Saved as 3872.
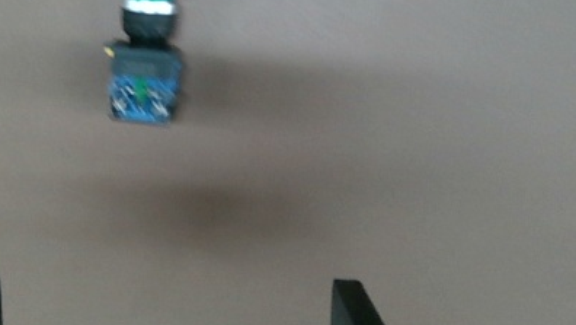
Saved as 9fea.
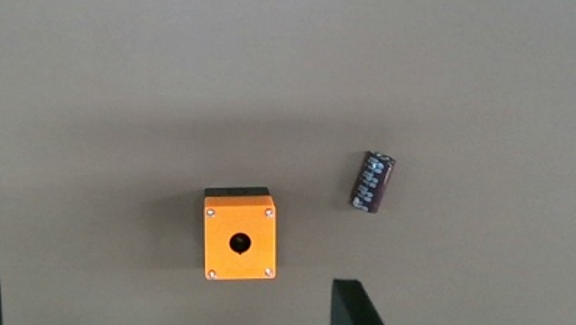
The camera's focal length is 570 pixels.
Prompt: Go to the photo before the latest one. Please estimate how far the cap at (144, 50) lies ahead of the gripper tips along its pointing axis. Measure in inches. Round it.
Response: 6

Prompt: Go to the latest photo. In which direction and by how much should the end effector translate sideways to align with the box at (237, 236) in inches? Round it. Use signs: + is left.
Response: -2

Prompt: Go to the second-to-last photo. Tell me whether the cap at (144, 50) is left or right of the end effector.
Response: left

